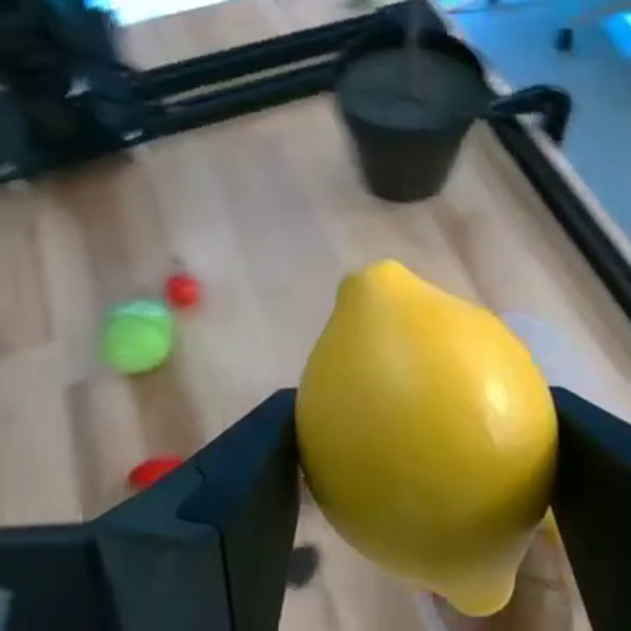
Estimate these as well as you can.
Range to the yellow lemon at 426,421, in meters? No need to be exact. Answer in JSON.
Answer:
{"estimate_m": 0.08}
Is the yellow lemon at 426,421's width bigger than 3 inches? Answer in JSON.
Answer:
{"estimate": false}
